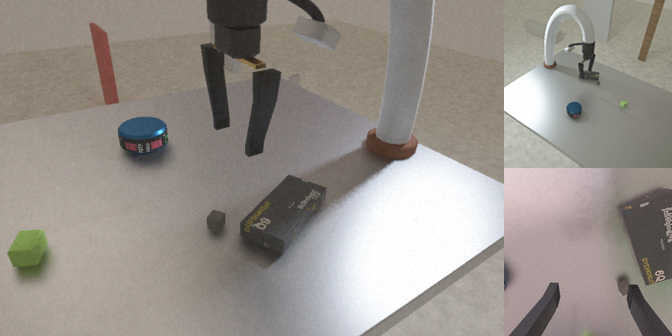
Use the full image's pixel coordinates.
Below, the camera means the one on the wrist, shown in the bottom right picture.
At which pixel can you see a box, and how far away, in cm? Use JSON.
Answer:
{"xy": [655, 236], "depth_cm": 18.9}

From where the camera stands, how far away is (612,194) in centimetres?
18.9

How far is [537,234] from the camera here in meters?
0.23

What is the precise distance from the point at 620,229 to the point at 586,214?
5.5 cm

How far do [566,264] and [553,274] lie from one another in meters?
0.03

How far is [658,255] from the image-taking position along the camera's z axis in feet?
0.66

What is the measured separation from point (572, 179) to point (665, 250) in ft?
0.52

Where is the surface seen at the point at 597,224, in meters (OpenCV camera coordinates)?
(0.014, -0.040, 0.210)

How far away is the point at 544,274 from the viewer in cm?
26.2

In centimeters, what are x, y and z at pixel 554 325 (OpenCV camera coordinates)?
(-8.0, 17.4, 33.6)

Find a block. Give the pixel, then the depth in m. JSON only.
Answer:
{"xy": [623, 287], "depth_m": 0.242}

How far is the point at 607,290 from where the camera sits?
0.893ft

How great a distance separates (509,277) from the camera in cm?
27.2

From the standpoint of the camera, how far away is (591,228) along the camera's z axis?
0.702ft

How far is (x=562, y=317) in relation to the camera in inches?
12.60
